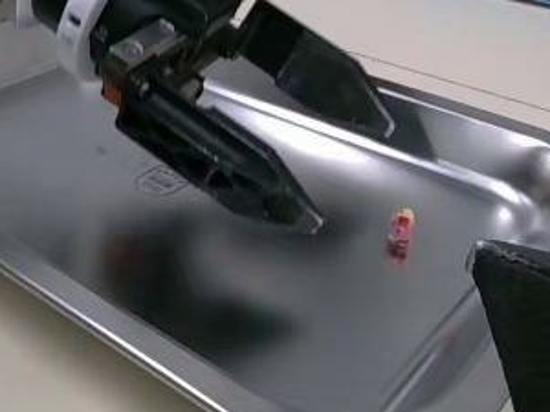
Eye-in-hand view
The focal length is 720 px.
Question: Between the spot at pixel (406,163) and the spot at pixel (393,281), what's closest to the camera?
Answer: the spot at pixel (393,281)

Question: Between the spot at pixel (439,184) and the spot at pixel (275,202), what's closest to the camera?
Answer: the spot at pixel (275,202)

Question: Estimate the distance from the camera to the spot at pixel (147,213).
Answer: 28 cm

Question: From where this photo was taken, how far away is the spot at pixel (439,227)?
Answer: 29 cm

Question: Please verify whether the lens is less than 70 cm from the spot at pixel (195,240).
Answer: yes

